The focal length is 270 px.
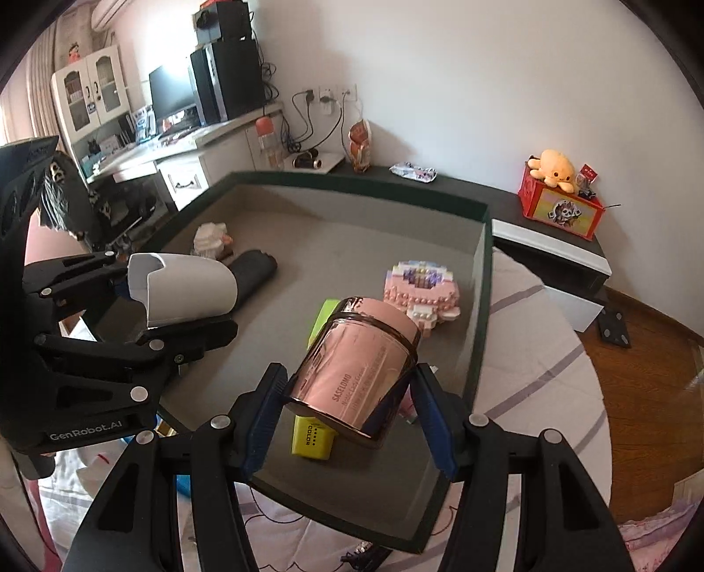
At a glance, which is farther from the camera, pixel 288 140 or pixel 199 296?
pixel 288 140

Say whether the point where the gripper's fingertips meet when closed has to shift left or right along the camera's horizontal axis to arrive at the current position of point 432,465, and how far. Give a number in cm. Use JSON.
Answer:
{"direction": "right", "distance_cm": 4.6}

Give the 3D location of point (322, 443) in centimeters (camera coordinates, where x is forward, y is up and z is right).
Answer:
(13.1, -7.6, -1.3)

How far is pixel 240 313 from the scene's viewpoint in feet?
0.673

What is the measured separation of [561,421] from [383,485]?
12.6 cm

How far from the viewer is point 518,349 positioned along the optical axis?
167 mm

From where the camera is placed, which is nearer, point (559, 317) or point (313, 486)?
point (313, 486)

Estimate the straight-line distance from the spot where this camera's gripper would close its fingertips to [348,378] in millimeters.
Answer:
39

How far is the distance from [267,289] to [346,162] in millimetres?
1122

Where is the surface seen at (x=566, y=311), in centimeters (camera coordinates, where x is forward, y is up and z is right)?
(81.2, -4.1, 87.1)

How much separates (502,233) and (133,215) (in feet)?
6.506

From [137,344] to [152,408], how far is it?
34 mm

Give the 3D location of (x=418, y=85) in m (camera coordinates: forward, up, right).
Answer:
(0.786, 0.846, 0.282)

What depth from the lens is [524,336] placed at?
0.172 metres

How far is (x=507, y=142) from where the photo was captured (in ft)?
2.660

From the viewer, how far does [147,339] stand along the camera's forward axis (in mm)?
96

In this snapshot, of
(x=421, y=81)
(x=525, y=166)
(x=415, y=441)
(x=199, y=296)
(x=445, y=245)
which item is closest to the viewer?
(x=199, y=296)

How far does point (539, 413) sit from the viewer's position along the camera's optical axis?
0.134 m

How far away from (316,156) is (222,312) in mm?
1193

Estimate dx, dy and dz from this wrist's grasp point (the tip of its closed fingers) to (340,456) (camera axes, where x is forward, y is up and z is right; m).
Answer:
(0.005, -0.050, -0.005)

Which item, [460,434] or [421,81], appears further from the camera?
[421,81]

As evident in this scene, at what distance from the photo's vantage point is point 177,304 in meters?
0.106

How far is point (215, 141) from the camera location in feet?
2.592

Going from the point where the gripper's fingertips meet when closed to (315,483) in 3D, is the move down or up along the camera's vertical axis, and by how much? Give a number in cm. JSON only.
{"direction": "down", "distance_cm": 6.4}

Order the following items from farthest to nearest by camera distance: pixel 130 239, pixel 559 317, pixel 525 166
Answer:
pixel 130 239
pixel 525 166
pixel 559 317

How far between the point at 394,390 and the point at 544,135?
119.2 centimetres

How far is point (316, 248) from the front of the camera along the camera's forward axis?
0.819ft
